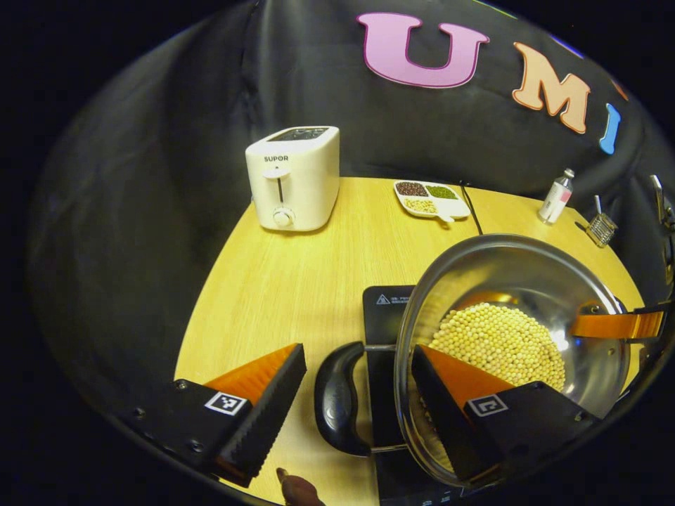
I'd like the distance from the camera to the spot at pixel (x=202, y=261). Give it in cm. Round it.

46 centimeters

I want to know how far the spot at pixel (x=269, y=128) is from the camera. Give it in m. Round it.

0.50 meters

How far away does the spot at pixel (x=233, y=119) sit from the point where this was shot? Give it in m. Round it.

0.44 meters

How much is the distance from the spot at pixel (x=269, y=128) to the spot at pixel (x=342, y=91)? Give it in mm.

216 millimeters

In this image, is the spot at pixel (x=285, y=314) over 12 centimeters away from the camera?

yes

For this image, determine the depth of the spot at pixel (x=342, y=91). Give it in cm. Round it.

42 centimeters

